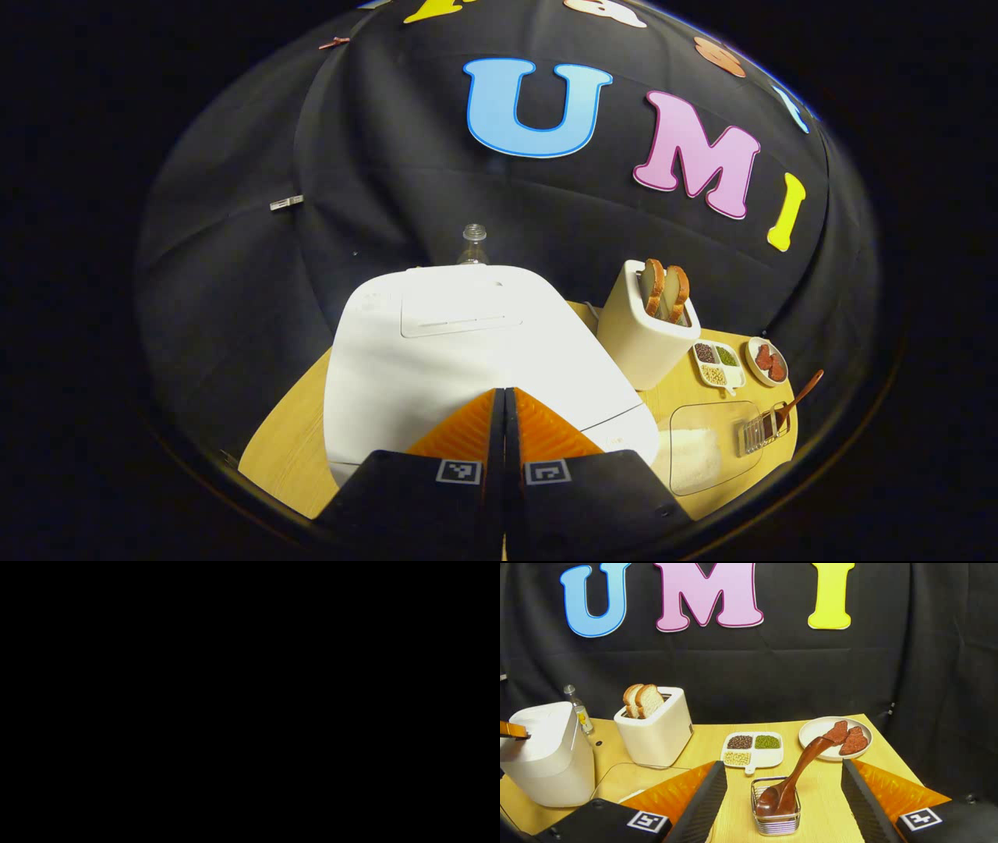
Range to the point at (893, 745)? Seen from the camera, the point at (893, 745) lies at a depth of 948 millimeters.
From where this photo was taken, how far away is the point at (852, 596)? In camera coordinates, the point at (852, 596) has a depth of 680 millimeters.
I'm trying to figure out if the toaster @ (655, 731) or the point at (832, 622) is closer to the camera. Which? Looking at the toaster @ (655, 731) and the point at (832, 622), what sits nearer the lens is the toaster @ (655, 731).
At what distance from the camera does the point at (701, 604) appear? In this image, the depth of the point at (701, 604) is roughly 678 millimeters.
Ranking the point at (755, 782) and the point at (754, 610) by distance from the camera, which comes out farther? Measured from the camera, the farther of the point at (755, 782) and the point at (754, 610) is the point at (754, 610).
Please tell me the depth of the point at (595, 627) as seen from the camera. The z-distance from the camera to the point at (595, 627) is 669 millimeters.
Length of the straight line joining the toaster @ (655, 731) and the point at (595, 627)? From the toaster @ (655, 731) to the point at (595, 627) it is 504 millimeters.
